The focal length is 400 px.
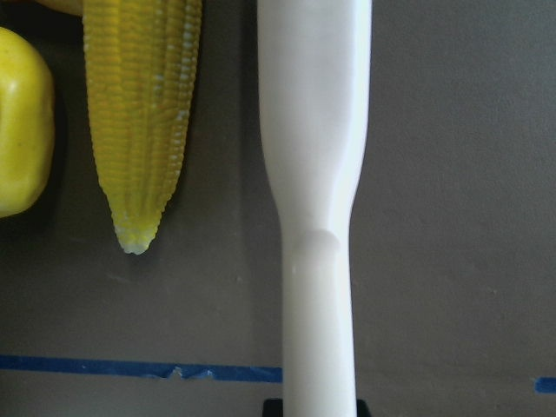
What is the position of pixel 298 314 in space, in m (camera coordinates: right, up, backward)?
(0.005, -0.030, -0.114)

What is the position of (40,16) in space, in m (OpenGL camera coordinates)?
(-0.128, 0.102, -0.214)

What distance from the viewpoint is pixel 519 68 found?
0.658 ft

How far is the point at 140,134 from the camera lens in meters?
0.180

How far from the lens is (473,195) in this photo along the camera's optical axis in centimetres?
21.3

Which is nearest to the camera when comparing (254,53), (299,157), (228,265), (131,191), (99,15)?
(299,157)

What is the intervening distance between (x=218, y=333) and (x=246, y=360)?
0.023 metres

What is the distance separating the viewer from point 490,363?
0.230 meters

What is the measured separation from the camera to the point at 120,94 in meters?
0.173

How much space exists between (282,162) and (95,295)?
17.6 centimetres

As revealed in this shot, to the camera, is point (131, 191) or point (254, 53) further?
point (254, 53)

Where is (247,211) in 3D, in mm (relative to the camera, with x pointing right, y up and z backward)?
(-18, -2, -225)

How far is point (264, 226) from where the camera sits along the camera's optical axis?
0.740 ft

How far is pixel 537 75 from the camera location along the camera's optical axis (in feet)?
0.657

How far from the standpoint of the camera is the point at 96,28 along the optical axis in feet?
0.549

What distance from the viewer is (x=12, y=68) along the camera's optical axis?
0.611ft

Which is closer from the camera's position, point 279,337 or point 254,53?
point 254,53

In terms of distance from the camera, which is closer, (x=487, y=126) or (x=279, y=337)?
(x=487, y=126)

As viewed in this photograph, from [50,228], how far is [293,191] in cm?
18.1

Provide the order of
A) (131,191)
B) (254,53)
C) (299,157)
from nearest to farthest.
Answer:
(299,157) → (131,191) → (254,53)

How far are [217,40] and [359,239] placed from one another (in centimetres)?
13.0

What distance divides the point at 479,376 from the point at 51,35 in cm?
30.6

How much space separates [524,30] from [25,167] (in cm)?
25.6
